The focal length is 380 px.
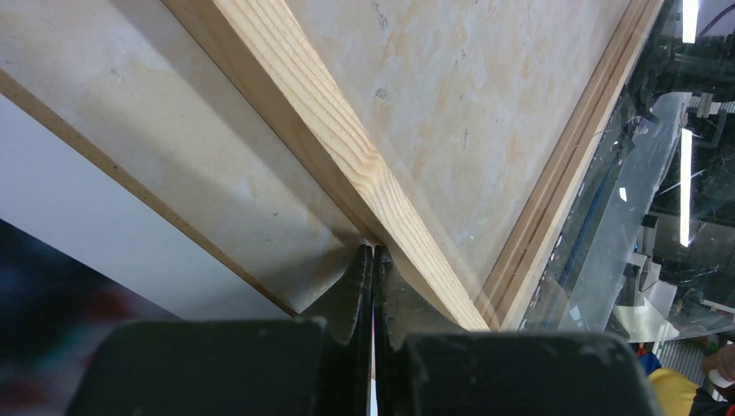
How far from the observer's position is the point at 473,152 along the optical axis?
0.668ft

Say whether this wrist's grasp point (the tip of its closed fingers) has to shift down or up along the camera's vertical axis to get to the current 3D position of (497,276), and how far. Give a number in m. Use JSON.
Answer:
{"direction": "down", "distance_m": 0.028}

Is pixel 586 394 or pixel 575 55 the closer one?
pixel 586 394

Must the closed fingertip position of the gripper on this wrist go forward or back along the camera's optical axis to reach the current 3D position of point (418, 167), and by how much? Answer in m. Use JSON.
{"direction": "forward", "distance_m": 0.019}

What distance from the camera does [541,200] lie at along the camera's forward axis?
0.286 metres

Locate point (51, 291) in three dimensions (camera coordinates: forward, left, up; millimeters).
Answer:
(75, 66, -17)

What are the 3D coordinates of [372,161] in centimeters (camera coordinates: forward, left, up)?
(11.5, 0.0, 1.4)

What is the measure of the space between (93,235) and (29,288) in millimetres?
14

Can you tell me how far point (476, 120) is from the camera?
7.76 inches

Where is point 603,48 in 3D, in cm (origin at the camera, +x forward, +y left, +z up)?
(33.4, -20.7, 14.3)

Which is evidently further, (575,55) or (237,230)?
(575,55)

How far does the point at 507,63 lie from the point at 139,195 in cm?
19.3

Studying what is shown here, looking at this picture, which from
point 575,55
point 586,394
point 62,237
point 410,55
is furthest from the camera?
point 575,55

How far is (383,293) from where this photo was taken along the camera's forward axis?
0.096 meters

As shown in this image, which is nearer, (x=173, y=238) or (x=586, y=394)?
(x=586, y=394)

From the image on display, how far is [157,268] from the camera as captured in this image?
0.295 ft

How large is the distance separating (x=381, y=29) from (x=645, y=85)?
0.467m

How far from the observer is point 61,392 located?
0.267ft

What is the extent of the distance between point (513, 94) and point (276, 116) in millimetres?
170

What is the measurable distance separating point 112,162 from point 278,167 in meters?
0.043

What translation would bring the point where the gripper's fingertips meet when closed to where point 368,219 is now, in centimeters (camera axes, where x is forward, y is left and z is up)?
(-2.0, 0.2, 1.5)

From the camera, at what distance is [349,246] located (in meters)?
0.146

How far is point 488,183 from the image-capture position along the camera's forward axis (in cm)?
22.6

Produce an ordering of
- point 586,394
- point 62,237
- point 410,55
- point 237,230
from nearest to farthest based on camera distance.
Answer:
point 586,394 < point 62,237 < point 237,230 < point 410,55

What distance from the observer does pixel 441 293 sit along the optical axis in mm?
169

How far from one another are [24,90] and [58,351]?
0.053 metres

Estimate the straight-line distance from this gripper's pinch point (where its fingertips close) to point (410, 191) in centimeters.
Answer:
3.7
